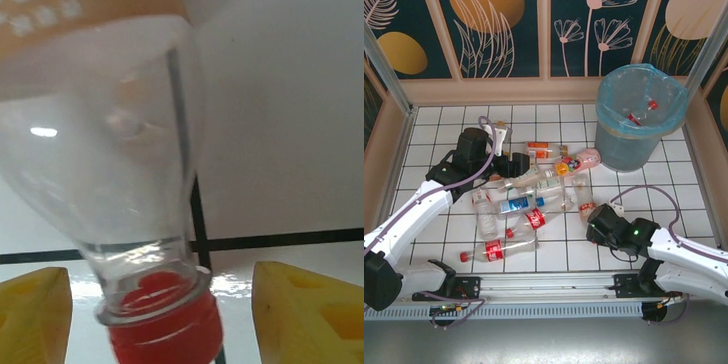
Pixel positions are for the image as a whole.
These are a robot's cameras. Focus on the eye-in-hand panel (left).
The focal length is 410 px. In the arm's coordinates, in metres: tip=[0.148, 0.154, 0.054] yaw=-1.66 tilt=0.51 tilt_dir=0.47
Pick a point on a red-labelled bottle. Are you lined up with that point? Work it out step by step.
Red-labelled bottle: at (78, 142)
Where the gripper would land: (168, 277)
Offset right in the picture ~ -0.015 m
Offset up in the picture ~ 0.033 m
Picture right, in the arm's axes = (cos(yaw), sin(yaw)) = (cos(-1.66), sin(-1.66)) = (-0.089, -0.996)
Picture up, in the arm's axes = (-sin(yaw), cos(yaw)) = (0.996, -0.089)
Move = offset right * picture right + offset up * picture up = -0.015 * (-0.089, -0.996) + 0.033 * (0.996, -0.089) = (0.034, 0.012) m
New position = tip + move = (0.148, 0.154) + (0.034, 0.012) = (0.182, 0.166) m
Distance to move = sqrt(0.034**2 + 0.012**2) = 0.036 m
Lined up (within 0.02 m)? 0.036 >= 0.02, so no
